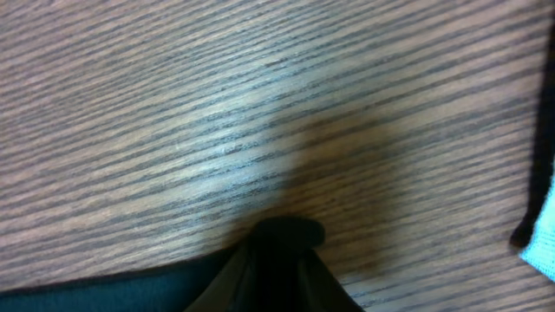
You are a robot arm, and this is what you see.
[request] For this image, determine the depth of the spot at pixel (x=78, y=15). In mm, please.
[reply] 101 millimetres.
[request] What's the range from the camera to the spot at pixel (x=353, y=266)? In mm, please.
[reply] 97 millimetres.
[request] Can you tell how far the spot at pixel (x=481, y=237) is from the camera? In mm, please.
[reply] 93 millimetres.
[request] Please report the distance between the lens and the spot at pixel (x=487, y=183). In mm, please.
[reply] 92 millimetres.
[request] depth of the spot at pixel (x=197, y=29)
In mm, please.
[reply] 97 millimetres.
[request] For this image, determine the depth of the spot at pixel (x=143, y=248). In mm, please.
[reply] 104 millimetres.
